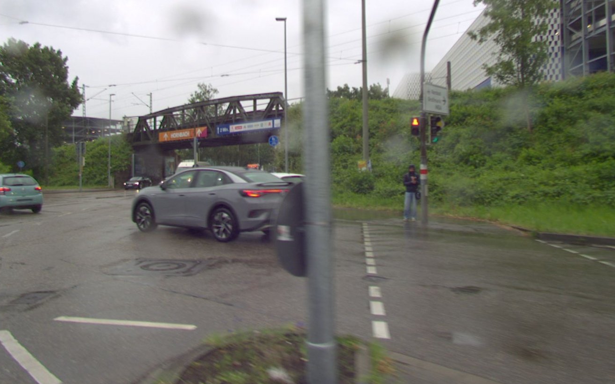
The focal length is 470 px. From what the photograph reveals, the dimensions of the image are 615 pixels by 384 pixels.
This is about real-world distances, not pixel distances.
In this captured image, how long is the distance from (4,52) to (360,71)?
5173 centimetres

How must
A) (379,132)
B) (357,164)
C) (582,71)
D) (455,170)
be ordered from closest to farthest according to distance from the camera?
(455,170), (357,164), (379,132), (582,71)

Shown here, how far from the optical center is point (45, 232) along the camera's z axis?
11.4 meters

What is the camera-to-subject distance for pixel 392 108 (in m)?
31.1

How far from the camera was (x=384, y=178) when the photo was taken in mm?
22830

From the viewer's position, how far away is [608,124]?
20517 millimetres

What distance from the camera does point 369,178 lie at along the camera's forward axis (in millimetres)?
20911

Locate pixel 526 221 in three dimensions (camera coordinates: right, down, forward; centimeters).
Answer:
(574, 74, 1285)

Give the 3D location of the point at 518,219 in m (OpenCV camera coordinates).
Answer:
(5.96, 0.75, 13.79)

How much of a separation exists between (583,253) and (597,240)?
66 cm

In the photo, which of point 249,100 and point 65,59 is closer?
point 249,100

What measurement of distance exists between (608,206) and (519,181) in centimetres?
293

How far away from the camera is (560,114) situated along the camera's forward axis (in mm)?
22696

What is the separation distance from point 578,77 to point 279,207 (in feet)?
226

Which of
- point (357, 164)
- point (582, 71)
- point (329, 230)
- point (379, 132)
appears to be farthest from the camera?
point (582, 71)

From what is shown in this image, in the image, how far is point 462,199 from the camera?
17390 millimetres

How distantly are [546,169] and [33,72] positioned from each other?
176ft

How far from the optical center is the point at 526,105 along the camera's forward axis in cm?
2319

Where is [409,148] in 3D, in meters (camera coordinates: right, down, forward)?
(5.37, -2.30, 25.16)

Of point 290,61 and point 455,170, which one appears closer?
point 290,61

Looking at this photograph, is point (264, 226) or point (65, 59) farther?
point (65, 59)

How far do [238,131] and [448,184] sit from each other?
28585 mm

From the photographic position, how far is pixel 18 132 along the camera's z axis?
5129 centimetres
